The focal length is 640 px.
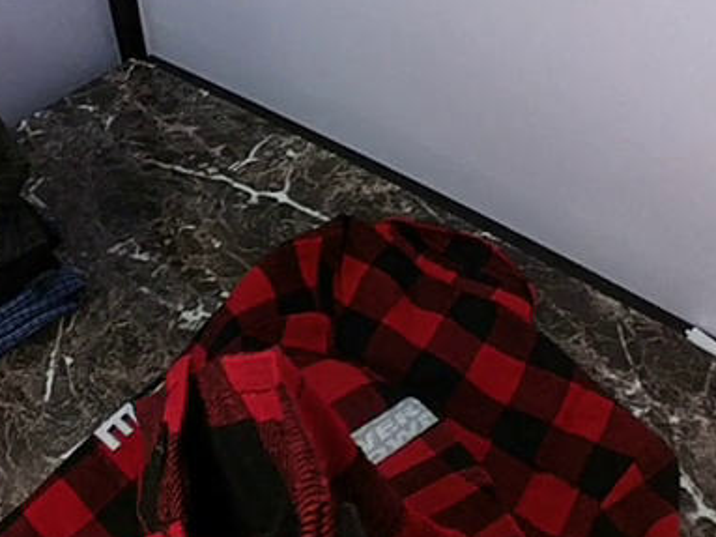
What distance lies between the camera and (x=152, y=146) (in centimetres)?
67.6

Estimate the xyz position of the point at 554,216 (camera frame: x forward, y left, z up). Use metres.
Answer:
(0.581, -0.184, 0.047)

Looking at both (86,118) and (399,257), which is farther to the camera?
(86,118)

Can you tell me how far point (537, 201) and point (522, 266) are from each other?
0.065 m

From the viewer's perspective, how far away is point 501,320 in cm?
51.1

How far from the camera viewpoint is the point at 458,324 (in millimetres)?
512

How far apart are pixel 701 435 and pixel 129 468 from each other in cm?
43.6

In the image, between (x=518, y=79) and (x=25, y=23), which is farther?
(x=25, y=23)

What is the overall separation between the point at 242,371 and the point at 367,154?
59.3 cm

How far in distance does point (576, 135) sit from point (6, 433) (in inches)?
20.60

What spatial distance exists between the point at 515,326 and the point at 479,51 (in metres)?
0.233

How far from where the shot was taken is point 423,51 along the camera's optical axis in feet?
1.830

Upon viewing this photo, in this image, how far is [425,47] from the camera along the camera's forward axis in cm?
55.6

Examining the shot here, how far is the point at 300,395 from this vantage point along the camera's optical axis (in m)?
0.111

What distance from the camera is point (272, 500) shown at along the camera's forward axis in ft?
0.363

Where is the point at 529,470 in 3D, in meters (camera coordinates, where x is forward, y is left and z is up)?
(0.437, -0.124, -0.146)

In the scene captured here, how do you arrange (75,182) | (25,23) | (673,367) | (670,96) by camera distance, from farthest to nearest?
1. (25,23)
2. (75,182)
3. (673,367)
4. (670,96)

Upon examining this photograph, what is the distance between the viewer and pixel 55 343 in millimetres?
497

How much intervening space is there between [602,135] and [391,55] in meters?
0.214

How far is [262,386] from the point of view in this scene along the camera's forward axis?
0.113m

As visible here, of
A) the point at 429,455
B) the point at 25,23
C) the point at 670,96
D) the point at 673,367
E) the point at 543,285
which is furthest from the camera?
the point at 25,23

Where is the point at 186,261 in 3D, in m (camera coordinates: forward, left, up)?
(0.565, 0.155, 0.006)

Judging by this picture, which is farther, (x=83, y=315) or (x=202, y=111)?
(x=202, y=111)
